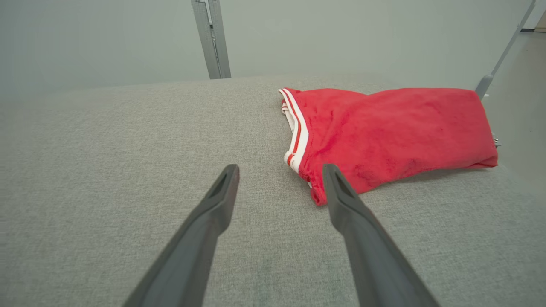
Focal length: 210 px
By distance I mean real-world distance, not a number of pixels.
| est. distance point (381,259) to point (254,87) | 0.340 metres. |
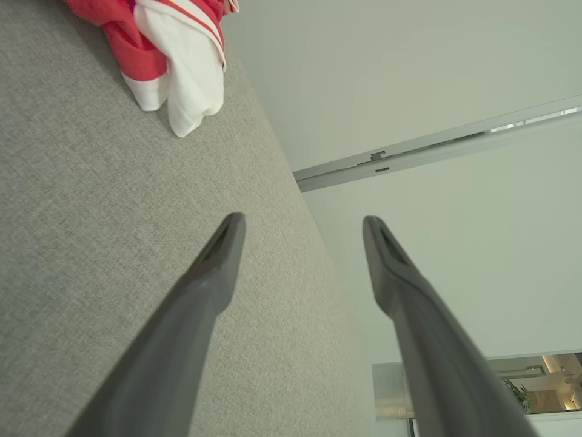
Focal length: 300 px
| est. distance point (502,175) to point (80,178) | 0.834 metres. |
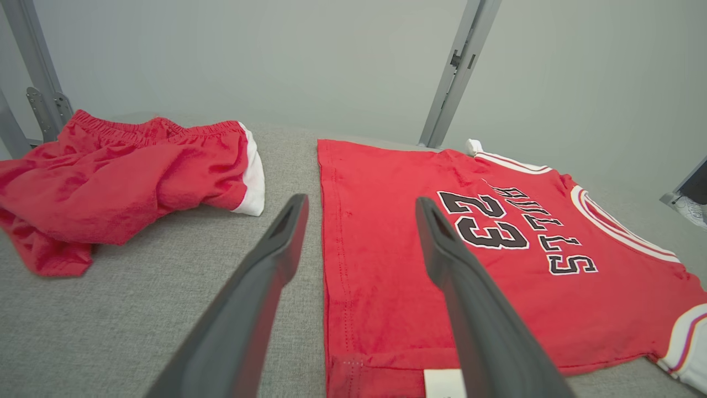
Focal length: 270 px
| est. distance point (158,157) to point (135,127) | 0.145 metres. |
